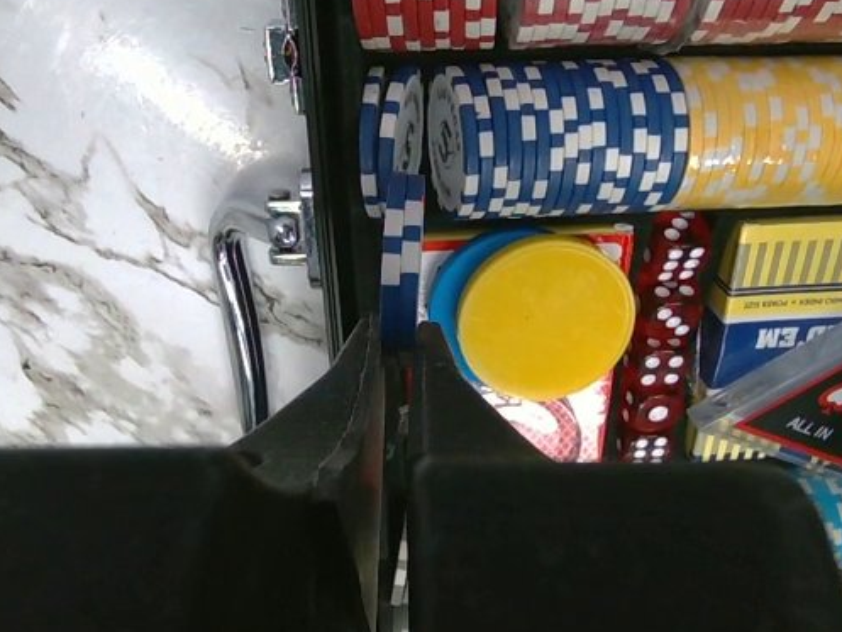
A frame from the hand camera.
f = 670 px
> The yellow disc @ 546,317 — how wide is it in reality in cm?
Around 4.8 cm.
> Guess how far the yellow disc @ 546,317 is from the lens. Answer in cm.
Around 18.0 cm.
